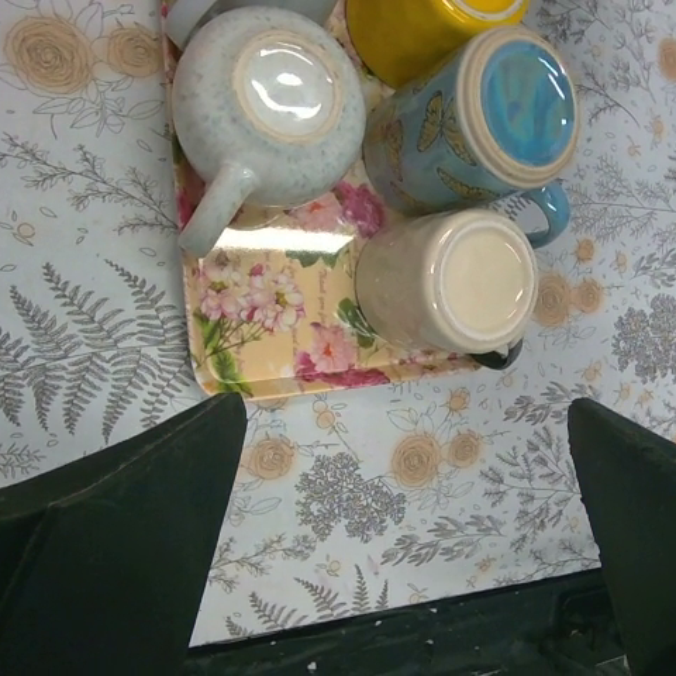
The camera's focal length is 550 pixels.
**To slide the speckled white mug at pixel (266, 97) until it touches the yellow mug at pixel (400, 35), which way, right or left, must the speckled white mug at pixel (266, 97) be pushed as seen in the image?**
right

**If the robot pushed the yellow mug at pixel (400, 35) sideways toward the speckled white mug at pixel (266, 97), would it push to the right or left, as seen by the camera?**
left

